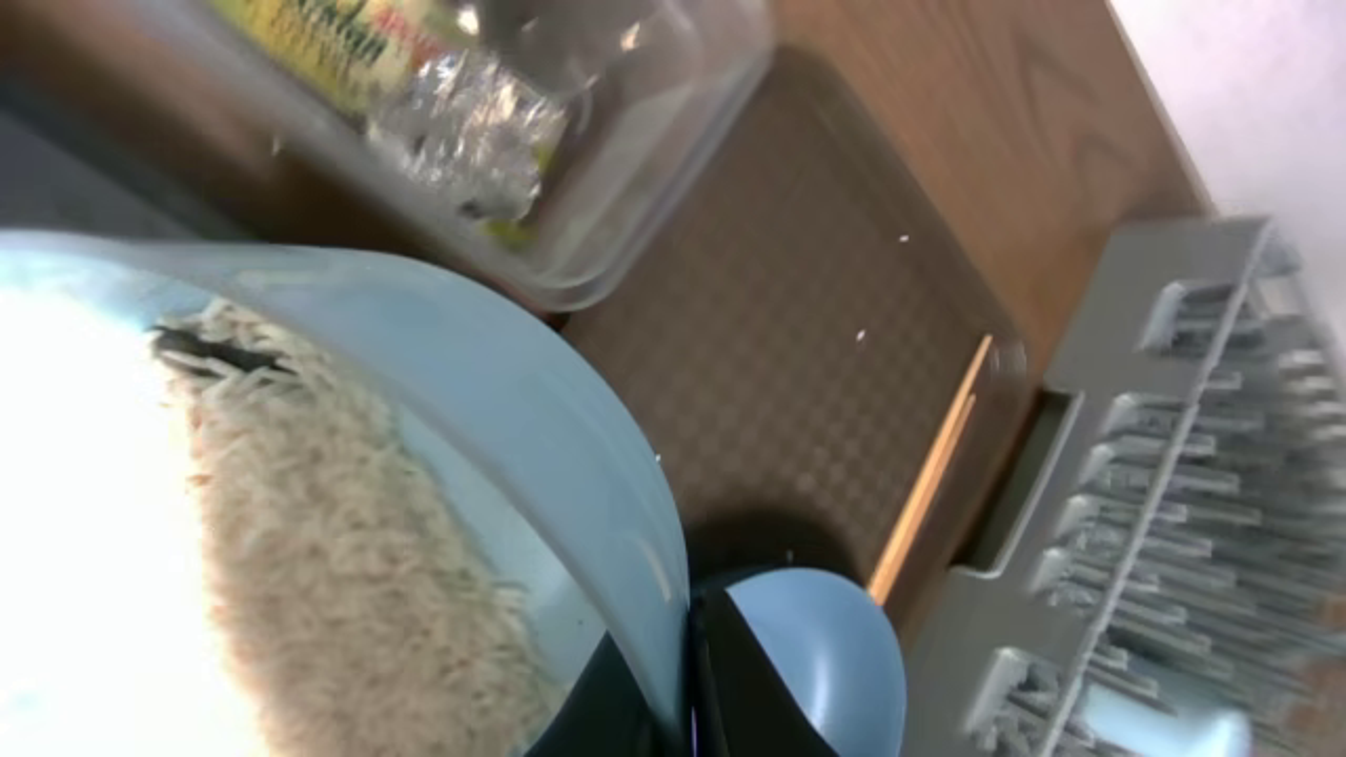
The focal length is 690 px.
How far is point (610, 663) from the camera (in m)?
0.07
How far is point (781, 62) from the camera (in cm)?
35.7
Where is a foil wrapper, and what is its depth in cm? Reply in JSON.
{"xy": [465, 127], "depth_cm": 27.7}
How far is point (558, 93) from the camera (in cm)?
29.7
